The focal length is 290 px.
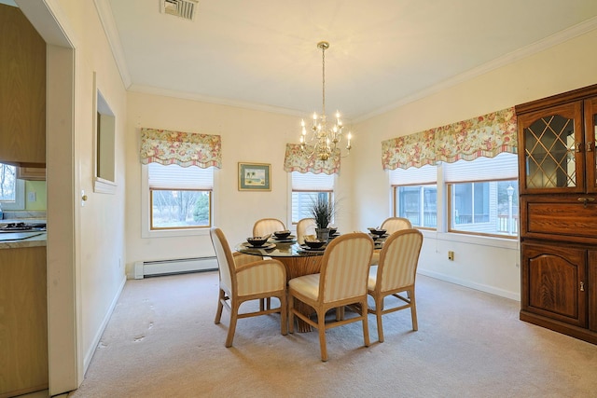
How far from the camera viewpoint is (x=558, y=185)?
2.50 metres

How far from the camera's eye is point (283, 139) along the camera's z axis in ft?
16.7

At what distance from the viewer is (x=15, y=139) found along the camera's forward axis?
1802 mm

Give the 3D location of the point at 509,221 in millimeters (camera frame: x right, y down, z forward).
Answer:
(2512, 266, 3396)

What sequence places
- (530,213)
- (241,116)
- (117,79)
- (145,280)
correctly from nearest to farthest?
(530,213)
(117,79)
(145,280)
(241,116)

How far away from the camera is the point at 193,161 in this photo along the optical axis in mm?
4363

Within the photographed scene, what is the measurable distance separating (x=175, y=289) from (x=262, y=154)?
2507 millimetres

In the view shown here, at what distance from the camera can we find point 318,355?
212 centimetres

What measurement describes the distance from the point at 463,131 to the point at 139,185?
4.49m

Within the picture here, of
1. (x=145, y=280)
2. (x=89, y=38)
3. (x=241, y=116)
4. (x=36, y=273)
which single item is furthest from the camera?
(x=241, y=116)

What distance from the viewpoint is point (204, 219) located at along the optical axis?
15.1 ft

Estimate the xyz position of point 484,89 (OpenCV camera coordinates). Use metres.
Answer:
(2.26, -1.32, 3.47)

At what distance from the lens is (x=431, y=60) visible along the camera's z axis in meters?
3.29

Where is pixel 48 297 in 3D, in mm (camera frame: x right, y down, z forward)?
(-1445, 573, 1654)

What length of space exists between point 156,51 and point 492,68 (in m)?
3.85

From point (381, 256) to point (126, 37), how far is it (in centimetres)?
322

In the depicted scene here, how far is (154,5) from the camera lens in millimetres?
2389

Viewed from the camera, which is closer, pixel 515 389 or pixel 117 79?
pixel 515 389

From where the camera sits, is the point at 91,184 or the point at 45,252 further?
the point at 91,184

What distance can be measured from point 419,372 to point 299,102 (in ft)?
13.3

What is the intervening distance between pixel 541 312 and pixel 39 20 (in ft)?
13.6

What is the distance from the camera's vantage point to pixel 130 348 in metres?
2.22

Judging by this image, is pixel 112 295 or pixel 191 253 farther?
pixel 191 253
